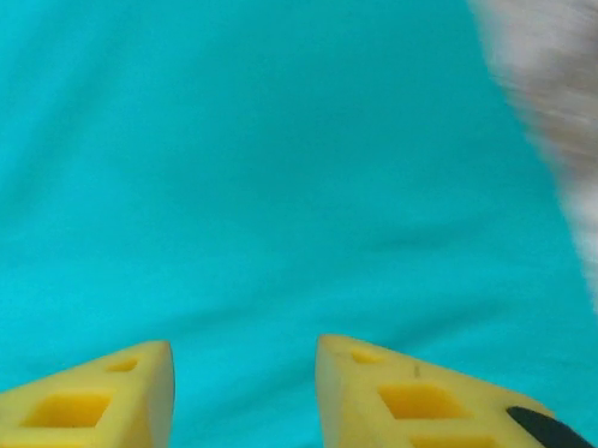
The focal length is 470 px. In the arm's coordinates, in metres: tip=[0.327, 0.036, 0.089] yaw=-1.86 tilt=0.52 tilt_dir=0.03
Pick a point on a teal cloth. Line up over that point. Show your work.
Teal cloth: at (207, 123)
Going straight down, the gripper lands at: (284, 287)
Gap right in the picture ≈ -0.030 m
Gap up in the picture ≈ 0.064 m
Picture right, in the arm's axes = (cos(yaw), sin(yaw)) = (cos(-1.86), sin(-1.86)) = (-0.285, -0.958)
Picture up, in the arm's axes = (-sin(yaw), cos(yaw)) = (0.958, -0.285)
Move = gap right × picture right + gap up × picture up = -0.030 × (-0.285, -0.958) + 0.064 × (0.958, -0.285) = (0.070, 0.010) m
New position = tip + move = (0.327, 0.036) + (0.070, 0.010) = (0.397, 0.046) m
Distance to move = √(0.070² + 0.010²) = 0.071 m
Lined up before moving (within 0.02 m)? 0.071 ≥ 0.02, so no
